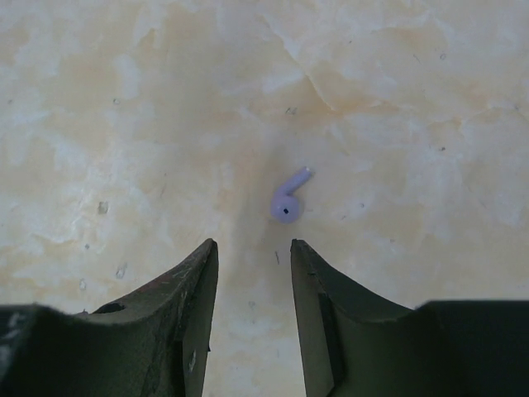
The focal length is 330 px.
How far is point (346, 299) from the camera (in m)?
0.080
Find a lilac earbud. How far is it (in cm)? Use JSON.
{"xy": [285, 208], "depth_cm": 18.1}
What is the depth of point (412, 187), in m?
0.181
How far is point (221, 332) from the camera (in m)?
0.187
